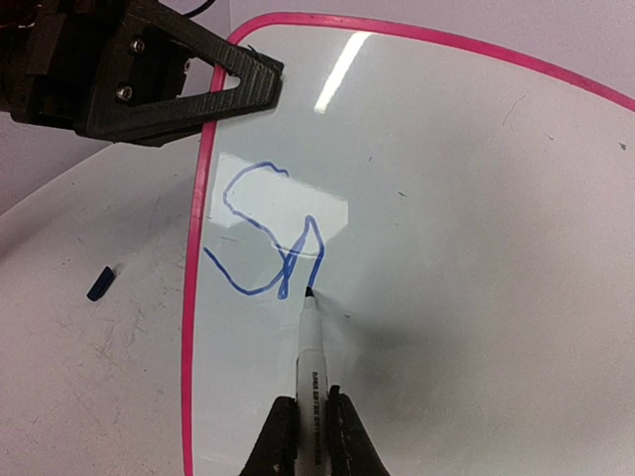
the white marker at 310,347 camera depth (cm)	11.3
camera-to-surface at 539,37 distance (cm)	35.3
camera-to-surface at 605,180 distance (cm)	11.1
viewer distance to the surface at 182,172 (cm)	49.1
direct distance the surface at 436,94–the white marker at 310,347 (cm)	10.6
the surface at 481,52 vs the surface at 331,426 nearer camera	surface at 331,426
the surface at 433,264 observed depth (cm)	13.1
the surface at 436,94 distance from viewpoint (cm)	12.0
